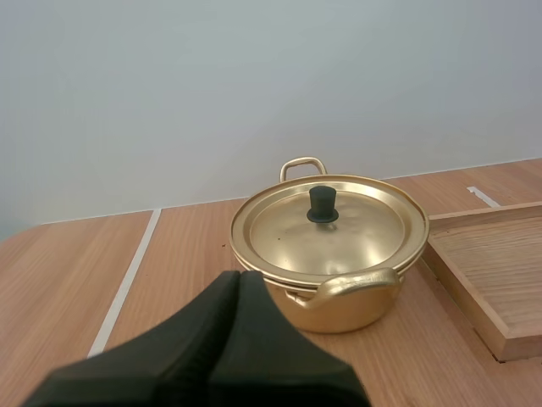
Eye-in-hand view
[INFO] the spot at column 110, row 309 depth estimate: 0.320 m
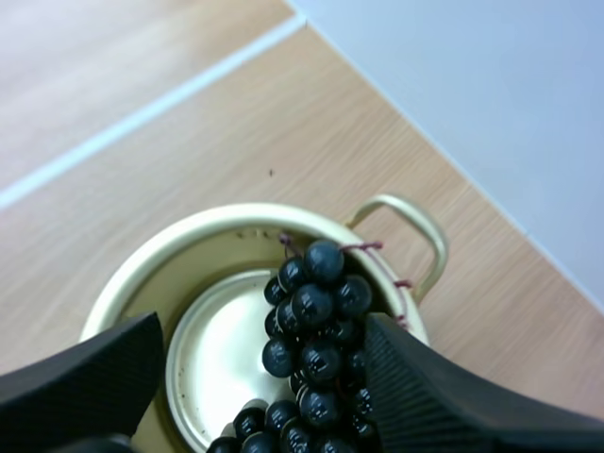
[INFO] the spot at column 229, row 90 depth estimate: 0.305 m
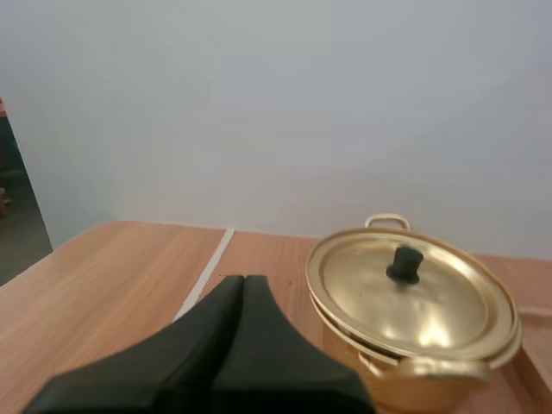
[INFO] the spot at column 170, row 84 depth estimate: 0.447 m
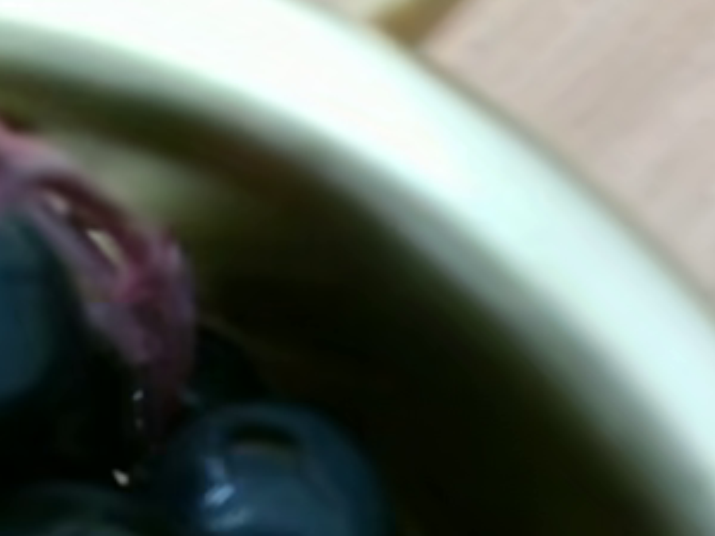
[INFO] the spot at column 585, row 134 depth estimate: 0.121 m
